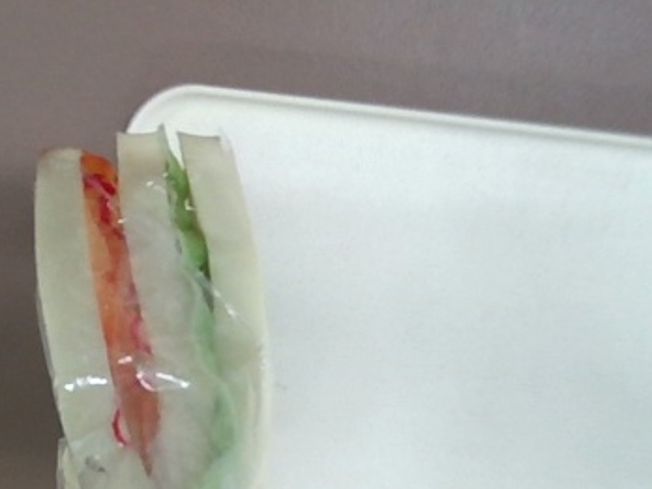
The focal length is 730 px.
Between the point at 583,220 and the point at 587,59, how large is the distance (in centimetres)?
7.1

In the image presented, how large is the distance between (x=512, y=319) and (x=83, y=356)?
276 millimetres

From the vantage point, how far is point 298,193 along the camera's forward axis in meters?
0.350

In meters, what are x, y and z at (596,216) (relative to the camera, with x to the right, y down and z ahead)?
(0.124, -0.012, 0.357)

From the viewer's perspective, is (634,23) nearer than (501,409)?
Yes

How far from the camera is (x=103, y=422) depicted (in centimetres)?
12.0

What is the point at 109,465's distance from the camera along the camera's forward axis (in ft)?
0.383

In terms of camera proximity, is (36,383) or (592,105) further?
(36,383)

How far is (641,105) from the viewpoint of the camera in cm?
34.8

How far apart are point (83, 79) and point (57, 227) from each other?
0.220 metres

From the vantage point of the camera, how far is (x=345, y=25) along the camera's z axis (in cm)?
33.8

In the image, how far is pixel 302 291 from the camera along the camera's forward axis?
1.183 feet

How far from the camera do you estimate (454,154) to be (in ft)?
1.147

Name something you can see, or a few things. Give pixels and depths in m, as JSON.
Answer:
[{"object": "flat cream-beige rectangular plastic tray", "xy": [529, 373], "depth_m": 0.372}]

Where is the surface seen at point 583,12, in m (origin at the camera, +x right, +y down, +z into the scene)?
(0.109, -0.098, 0.339)

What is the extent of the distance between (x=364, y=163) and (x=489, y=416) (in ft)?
0.474

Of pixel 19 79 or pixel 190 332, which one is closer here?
pixel 190 332

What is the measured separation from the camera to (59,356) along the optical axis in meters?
0.126
